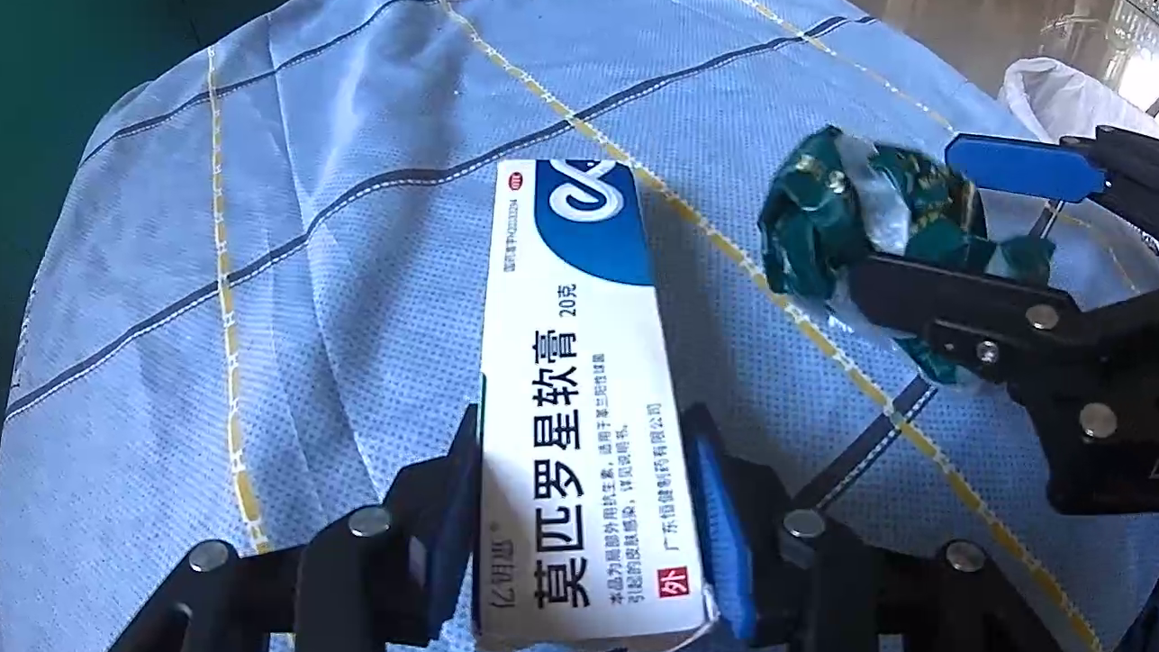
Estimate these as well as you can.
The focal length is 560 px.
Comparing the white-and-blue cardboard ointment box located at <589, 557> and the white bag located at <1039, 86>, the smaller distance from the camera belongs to the white-and-blue cardboard ointment box.
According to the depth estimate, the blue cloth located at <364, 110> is 22cm from the camera.
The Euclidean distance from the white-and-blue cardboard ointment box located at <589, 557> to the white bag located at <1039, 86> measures 48cm.
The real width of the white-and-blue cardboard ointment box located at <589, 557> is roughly 4cm.
